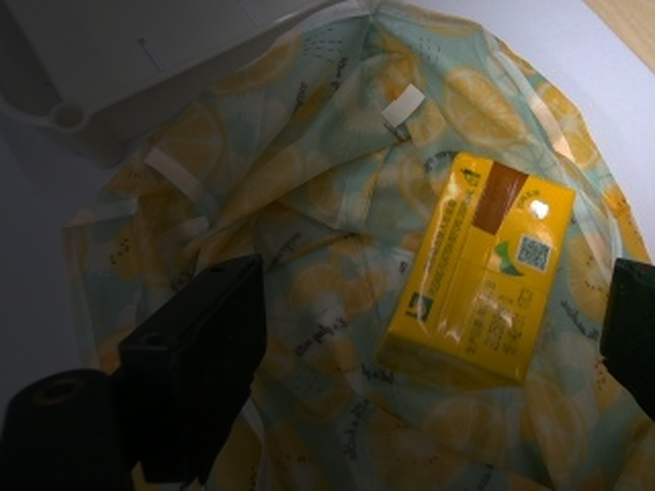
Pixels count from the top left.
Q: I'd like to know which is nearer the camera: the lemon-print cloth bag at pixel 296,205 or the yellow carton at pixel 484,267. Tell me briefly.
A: Closer: the yellow carton
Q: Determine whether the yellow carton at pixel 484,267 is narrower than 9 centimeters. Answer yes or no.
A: yes
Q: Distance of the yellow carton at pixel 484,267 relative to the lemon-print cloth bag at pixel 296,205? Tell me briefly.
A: 12.2 centimeters
